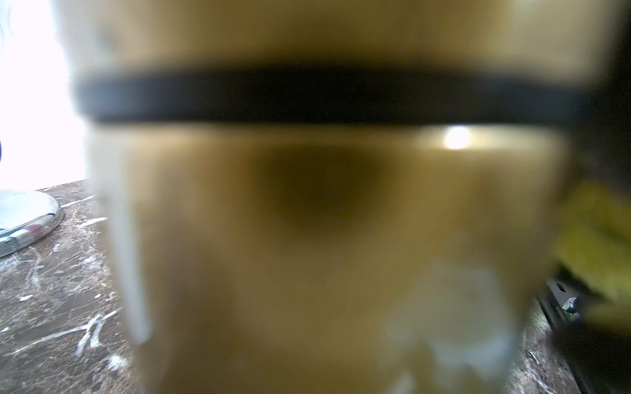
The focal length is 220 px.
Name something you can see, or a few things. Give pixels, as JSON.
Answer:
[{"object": "thermos", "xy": [307, 239]}]

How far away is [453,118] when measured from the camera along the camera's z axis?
9.6cm

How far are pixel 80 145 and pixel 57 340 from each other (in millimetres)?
400

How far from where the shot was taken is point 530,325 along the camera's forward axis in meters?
0.226

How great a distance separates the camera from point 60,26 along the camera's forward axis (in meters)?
0.141

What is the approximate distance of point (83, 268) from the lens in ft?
0.748

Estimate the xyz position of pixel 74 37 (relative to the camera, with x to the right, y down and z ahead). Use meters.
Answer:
(-0.139, -0.087, 0.128)

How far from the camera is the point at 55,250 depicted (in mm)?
243

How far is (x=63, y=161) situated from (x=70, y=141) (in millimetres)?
35

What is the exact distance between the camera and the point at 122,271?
229 millimetres

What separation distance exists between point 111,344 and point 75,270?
104 millimetres

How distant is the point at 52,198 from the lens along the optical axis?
0.978ft

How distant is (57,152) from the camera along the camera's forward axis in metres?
0.390

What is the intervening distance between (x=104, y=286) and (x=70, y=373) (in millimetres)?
75

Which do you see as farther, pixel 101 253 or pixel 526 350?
pixel 101 253

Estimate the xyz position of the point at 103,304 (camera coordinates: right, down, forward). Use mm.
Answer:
(-190, 92, 200)

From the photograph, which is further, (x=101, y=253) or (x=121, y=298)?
(x=101, y=253)
